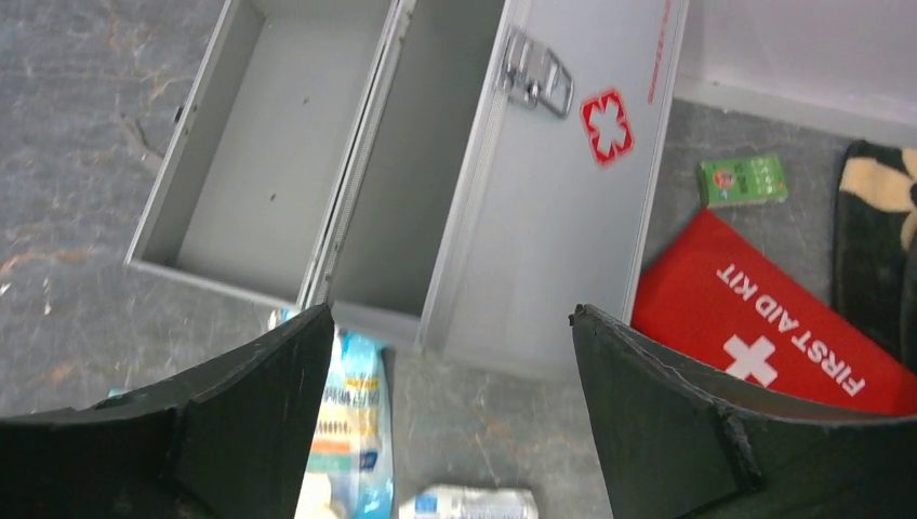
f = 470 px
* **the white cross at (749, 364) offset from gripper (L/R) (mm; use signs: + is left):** -204
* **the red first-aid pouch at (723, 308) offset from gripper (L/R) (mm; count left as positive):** -192
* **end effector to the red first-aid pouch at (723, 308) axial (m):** 0.101
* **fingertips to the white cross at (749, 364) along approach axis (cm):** 6.5
